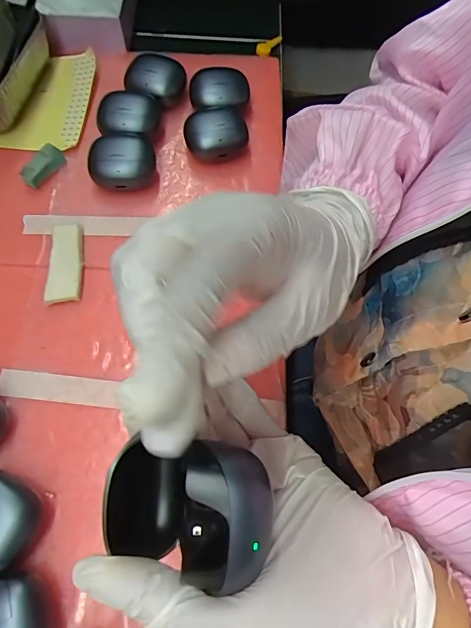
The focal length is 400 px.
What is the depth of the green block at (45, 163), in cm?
35.0
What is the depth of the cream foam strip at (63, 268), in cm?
32.3
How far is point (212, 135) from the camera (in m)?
0.349
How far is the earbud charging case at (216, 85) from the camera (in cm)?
38.3
